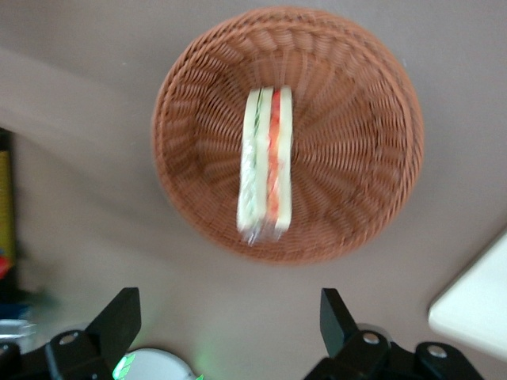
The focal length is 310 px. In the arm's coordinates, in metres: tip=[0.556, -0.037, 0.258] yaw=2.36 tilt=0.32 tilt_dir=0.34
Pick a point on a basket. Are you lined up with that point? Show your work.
Basket: pixel (356, 190)
Going straight down, the gripper lands at: (264, 178)
Gap right in the image ~ 0.109 m
Gap up in the image ~ -0.048 m
Image right, in the arm's axes = (cos(yaw), sin(yaw)) = (cos(2.36), sin(2.36)) = (-0.710, 0.704)
Image up, in the arm's axes = (-sin(yaw), cos(yaw)) = (-0.704, -0.710)
Move = gap right * image right + gap up * image up = 0.109 * (-0.710, 0.704) + (-0.048) * (-0.704, -0.710) = (-0.044, 0.111) m
New position = tip + move = (0.556, -0.037) + (-0.044, 0.111) = (0.512, 0.074) m
Length of the move = sqrt((-0.044)**2 + 0.111**2) = 0.119 m
Lined up (within 0.02 m)? 0.119 >= 0.02, so no
